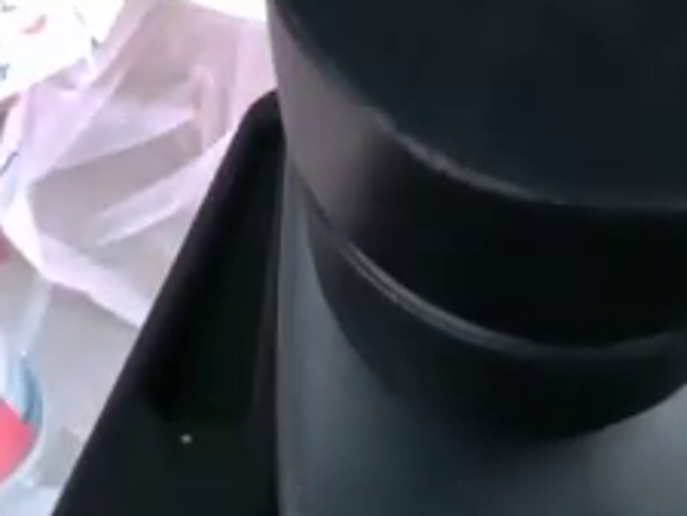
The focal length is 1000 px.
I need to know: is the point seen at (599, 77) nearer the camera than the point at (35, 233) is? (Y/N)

Y

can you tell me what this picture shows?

it's a blurry close-up of a dark, smooth rounded object and a black angled part, with a pale pinkish plastic bag and some bits of red and white behind them on the left.

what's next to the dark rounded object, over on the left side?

a crumpled, see-through pinkish plastic bag is to the left of it, past a black angled part.

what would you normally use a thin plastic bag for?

carrying or holding things

